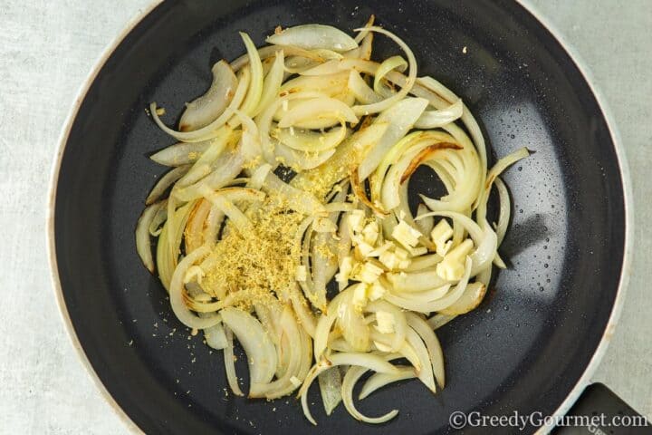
Q1. Distance, the sliced onion at (213, 125) to the chopped garlic at (455, 262)? (in cm) A rough figure will do.
A1. 13 cm

Q2. the depth at the chopped garlic at (455, 262)? (in cm) A rough figure will do.
A2. 42 cm

Q3. Checking: how far is the sliced onion at (213, 125) from my camera right now? (in cm) A rough figure will do.
A3. 41 cm

Q4. Tell me the distance between the camera and the spot at pixel (434, 137). (in cm) A rough figure will do.
A4. 42 cm

